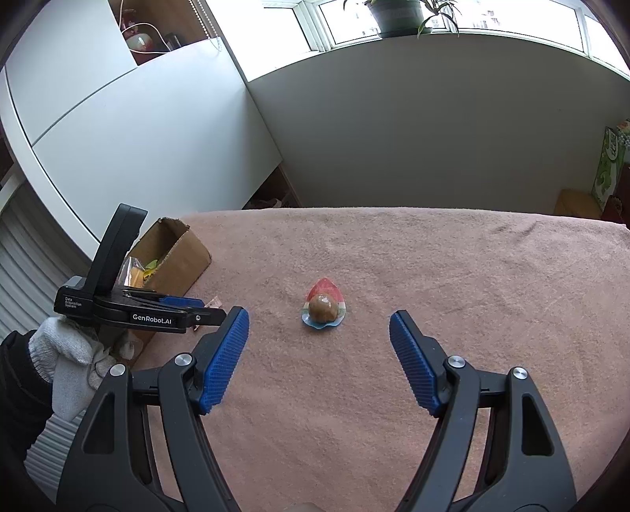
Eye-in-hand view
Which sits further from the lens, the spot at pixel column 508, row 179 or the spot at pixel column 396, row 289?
spot at pixel column 508, row 179
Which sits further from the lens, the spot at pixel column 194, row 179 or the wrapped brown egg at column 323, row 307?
spot at pixel column 194, row 179
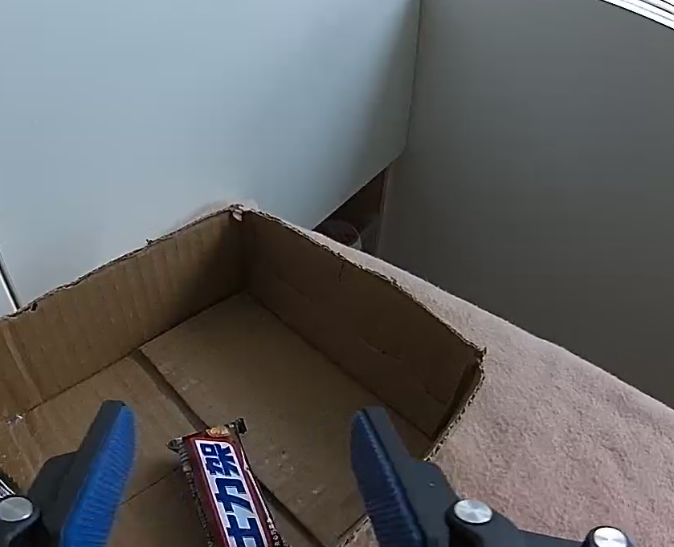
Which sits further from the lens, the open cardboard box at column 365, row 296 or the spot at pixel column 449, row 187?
spot at pixel column 449, row 187
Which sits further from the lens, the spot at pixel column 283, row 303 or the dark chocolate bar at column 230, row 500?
spot at pixel column 283, row 303
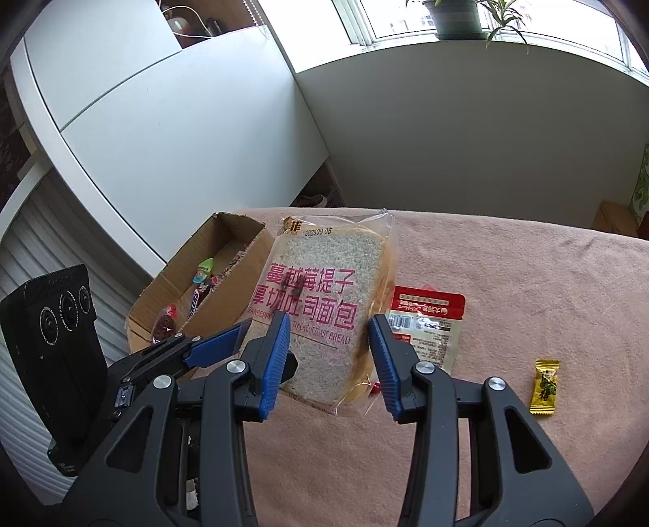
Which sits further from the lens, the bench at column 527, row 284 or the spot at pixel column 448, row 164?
spot at pixel column 448, row 164
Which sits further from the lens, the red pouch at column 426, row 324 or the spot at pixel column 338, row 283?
red pouch at column 426, row 324
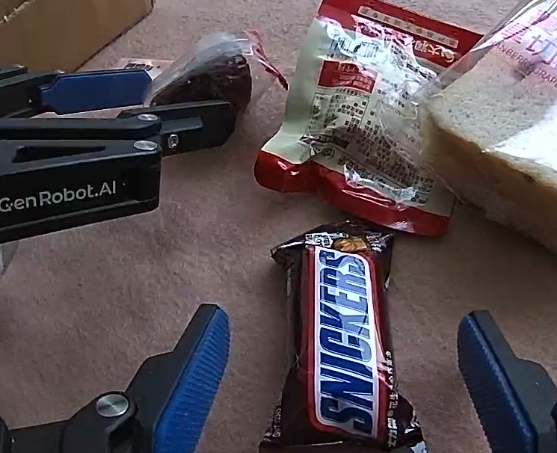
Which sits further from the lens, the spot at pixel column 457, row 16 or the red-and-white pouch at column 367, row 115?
spot at pixel column 457, row 16
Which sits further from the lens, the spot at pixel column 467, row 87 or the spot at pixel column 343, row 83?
spot at pixel column 343, row 83
